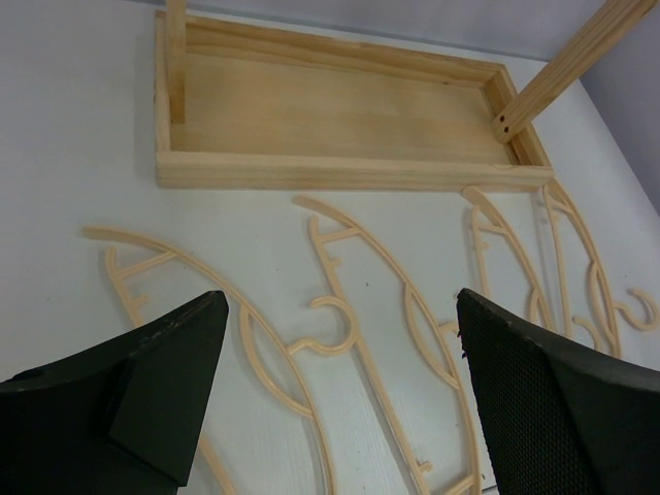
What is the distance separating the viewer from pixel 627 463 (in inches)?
2.40

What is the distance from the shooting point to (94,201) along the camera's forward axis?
43.0 centimetres

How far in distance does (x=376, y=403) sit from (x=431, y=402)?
67 mm

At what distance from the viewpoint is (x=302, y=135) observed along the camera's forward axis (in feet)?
1.824

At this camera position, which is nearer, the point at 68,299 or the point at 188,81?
the point at 68,299

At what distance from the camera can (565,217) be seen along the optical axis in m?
0.657

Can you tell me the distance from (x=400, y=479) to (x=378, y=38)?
0.701 metres

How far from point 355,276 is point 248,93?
297 mm

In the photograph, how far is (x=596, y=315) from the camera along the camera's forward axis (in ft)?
1.924

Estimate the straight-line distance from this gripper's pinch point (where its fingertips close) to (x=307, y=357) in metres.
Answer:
0.296

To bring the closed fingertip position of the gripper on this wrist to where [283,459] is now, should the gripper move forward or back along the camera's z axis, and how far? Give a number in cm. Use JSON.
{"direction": "forward", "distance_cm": 23.0}

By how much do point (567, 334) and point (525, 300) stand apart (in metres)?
0.074

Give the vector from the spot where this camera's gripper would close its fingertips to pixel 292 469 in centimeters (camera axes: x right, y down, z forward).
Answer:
(-4.1, 19.0, 22.9)

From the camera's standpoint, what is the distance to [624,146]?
2.731 feet

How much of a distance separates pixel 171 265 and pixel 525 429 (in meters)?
0.397

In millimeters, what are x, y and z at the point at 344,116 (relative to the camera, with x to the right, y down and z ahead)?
(15, -196, 597)

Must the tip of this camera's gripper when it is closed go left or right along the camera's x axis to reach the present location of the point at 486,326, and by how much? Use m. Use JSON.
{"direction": "right", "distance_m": 0.043}

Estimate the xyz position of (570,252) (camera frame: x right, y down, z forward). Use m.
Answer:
(0.369, 0.006, 0.626)

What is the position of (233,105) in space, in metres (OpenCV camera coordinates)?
(-0.137, -0.192, 0.541)

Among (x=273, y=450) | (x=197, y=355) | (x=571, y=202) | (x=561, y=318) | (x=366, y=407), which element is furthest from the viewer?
(x=571, y=202)

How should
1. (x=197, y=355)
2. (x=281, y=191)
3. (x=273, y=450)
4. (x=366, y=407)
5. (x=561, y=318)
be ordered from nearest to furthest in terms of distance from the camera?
(x=197, y=355), (x=273, y=450), (x=366, y=407), (x=281, y=191), (x=561, y=318)

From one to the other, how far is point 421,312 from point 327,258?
0.134m

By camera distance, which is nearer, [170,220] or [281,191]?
[170,220]

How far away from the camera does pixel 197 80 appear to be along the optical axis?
540mm

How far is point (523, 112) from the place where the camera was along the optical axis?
2.070 feet

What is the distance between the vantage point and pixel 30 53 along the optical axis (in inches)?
19.08

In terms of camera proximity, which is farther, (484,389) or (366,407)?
(366,407)
